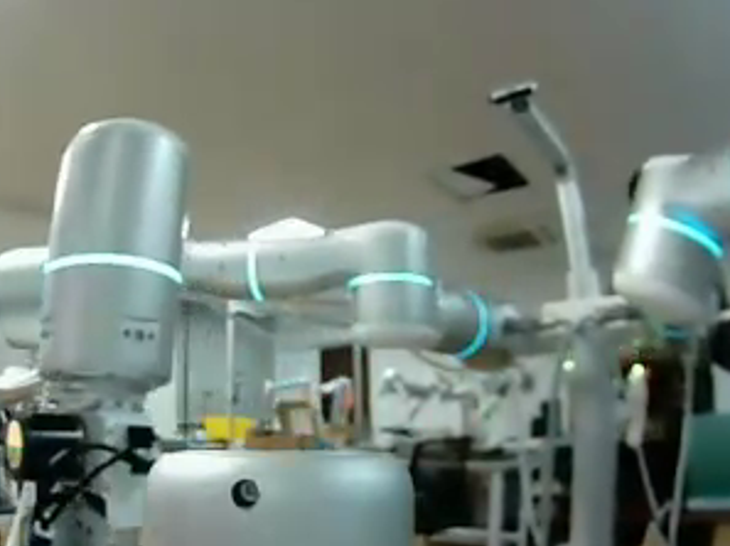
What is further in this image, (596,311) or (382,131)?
(382,131)

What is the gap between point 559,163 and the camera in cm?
104.9

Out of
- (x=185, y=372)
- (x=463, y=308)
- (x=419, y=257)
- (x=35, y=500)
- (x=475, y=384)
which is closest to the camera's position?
(x=35, y=500)

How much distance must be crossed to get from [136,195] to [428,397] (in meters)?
3.640

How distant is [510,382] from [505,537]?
1080 millimetres

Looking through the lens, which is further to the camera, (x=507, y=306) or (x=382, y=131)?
(x=382, y=131)

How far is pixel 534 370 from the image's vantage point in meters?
3.869

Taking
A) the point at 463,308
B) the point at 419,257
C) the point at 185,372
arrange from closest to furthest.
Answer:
the point at 419,257, the point at 463,308, the point at 185,372

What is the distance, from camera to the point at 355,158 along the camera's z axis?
3.237 m

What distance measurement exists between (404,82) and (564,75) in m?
0.788

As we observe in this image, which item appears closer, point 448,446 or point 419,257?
point 419,257

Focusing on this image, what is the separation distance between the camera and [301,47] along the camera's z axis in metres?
2.198

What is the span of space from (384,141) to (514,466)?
2053 millimetres

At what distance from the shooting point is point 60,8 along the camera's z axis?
5.563 ft

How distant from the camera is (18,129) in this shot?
2.449 metres

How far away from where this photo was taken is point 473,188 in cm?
363.9

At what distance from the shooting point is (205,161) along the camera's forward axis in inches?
124.17

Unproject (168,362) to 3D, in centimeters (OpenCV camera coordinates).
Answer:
(-13.2, 5.9, 33.0)

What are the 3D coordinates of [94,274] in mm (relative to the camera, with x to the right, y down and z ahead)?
(-167, -4, 295)

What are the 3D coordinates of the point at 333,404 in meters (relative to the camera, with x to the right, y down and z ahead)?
(-0.342, 1.445, 5.607)

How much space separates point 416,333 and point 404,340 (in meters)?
0.021

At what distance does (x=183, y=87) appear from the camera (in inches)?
94.26

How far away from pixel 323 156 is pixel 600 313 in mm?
2513
